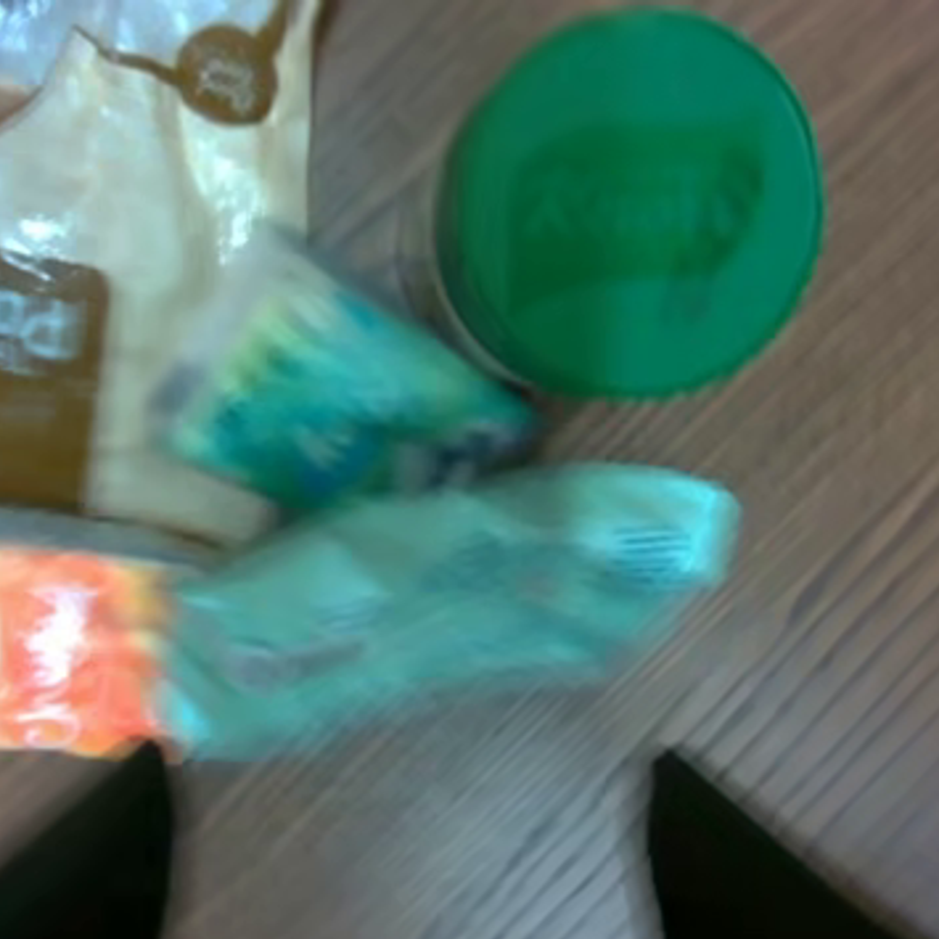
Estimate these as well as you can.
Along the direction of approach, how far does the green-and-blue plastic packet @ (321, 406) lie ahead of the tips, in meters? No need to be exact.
0.13 m.

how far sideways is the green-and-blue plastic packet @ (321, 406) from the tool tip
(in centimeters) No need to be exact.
Left 3 cm.

